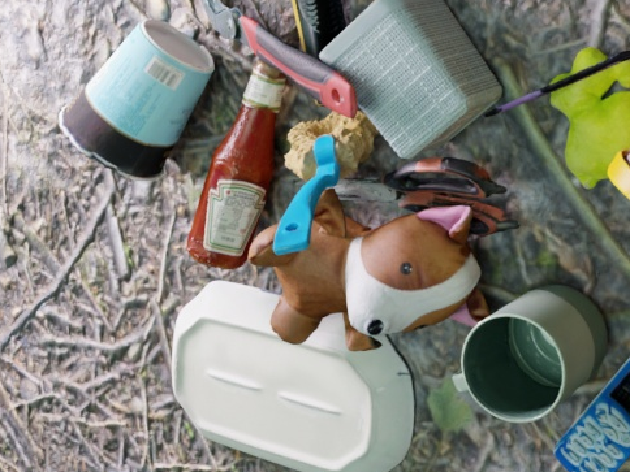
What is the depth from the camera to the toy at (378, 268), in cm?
97.9
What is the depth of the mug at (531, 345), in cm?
92.1
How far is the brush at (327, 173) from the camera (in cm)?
92.9
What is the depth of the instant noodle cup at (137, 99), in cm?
109.3
